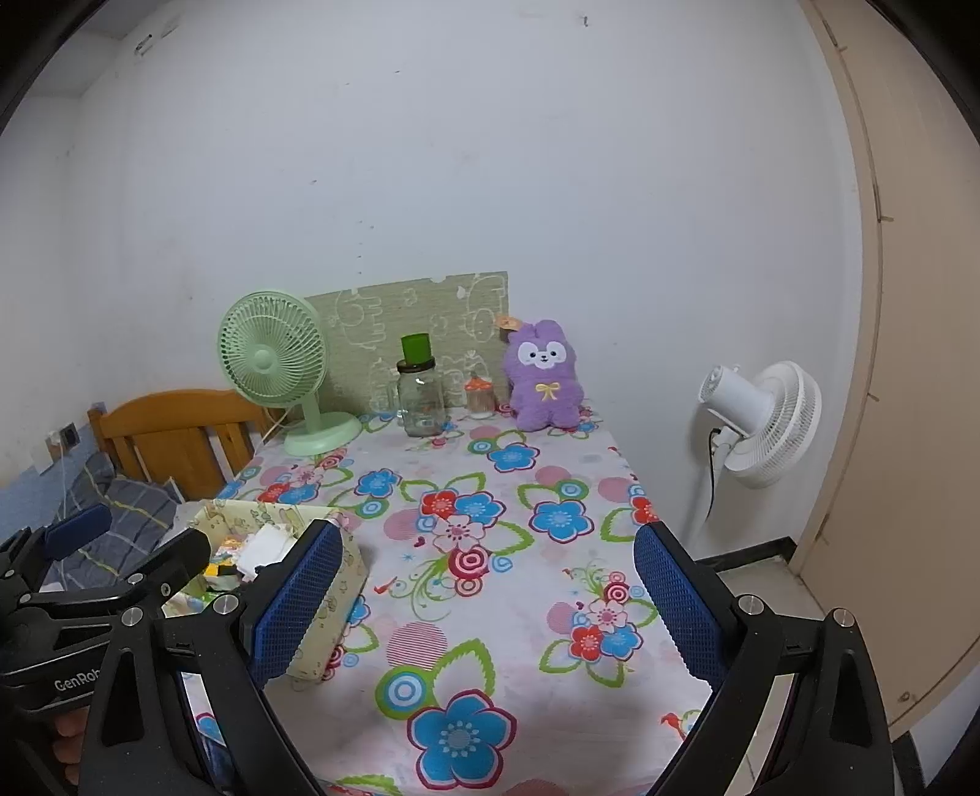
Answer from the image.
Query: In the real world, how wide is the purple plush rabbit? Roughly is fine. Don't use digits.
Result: Fourteen centimetres.
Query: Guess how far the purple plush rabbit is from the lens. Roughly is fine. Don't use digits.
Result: Sixty-nine centimetres.
